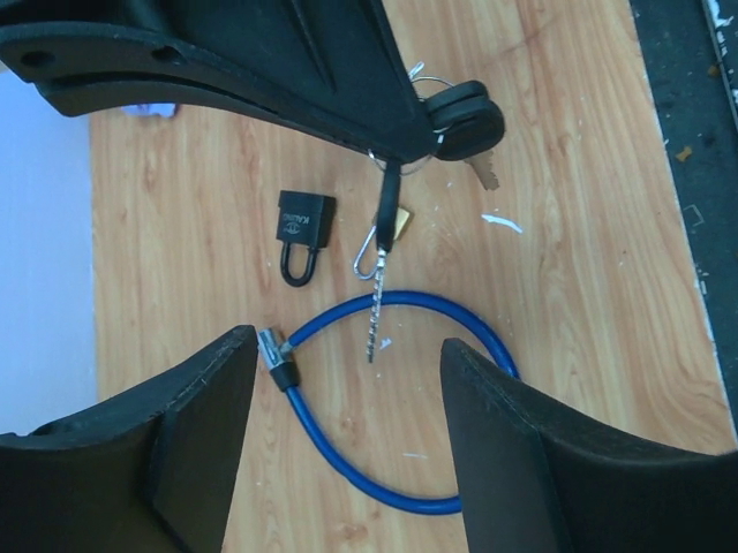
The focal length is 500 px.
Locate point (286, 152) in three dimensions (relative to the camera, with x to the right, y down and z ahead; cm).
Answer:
(-8.4, -12.6, 50.6)

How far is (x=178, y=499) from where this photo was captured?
0.262 feet

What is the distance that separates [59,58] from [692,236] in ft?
1.110

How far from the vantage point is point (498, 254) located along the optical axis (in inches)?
14.79

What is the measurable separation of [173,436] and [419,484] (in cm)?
35.5

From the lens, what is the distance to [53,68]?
5.05 inches

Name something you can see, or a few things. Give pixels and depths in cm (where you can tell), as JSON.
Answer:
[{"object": "black padlock", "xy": [305, 228], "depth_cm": 45.1}, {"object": "blue cable lock", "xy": [429, 301]}]

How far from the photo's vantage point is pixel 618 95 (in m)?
0.339

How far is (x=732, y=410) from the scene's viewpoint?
294mm

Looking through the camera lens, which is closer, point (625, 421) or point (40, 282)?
point (625, 421)

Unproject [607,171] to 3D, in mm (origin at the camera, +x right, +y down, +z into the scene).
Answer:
(159, -71, 339)

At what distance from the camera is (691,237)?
31.3cm

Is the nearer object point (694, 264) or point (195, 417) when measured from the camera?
point (195, 417)

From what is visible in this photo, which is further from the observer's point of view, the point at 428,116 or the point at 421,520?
the point at 421,520

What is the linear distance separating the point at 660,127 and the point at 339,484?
0.369 m

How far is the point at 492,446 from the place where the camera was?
9.1cm

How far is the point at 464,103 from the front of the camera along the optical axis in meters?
0.155

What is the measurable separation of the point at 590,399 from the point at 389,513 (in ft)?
0.620
